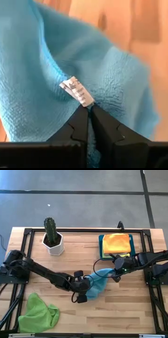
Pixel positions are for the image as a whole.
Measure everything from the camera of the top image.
<question>Please tell me the depth of the small white tag @ (77, 91) as seen from the camera. Tell me briefly.</question>
<answer>109 millimeters or so.</answer>
<question>Can you estimate how wide the small white tag @ (77, 91) actually is? Tell me briefly.</question>
<answer>11 millimeters</answer>
